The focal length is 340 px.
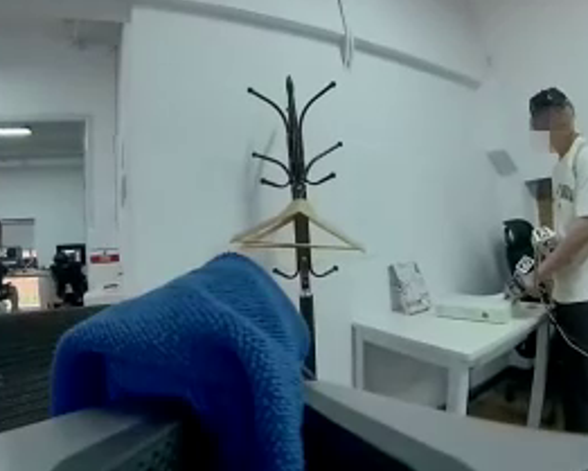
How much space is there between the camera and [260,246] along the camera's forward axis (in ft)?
4.02

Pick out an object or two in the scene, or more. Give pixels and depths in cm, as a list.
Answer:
- coat rack (303, 176): 115.9 cm

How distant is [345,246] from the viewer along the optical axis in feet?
4.08

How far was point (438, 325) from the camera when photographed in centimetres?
140.1

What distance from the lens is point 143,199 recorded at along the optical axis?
3.672 ft

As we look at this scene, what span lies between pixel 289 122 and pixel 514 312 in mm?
1311

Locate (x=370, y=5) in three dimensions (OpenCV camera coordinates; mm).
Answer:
(450, -1256, 1651)

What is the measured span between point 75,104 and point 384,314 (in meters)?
2.96

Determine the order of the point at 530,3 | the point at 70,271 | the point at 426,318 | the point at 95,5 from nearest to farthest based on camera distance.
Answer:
the point at 95,5 < the point at 426,318 < the point at 530,3 < the point at 70,271

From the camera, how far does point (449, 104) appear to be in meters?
1.99

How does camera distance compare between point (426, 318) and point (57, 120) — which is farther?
point (57, 120)

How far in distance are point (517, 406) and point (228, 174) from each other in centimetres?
219.8

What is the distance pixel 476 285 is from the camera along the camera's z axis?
2.05m

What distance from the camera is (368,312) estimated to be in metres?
1.60

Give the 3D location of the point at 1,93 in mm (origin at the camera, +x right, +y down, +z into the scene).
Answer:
(-2501, -1229, 2164)

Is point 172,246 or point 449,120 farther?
point 449,120

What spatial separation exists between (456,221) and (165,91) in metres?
1.71

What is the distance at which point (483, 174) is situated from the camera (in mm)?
2130
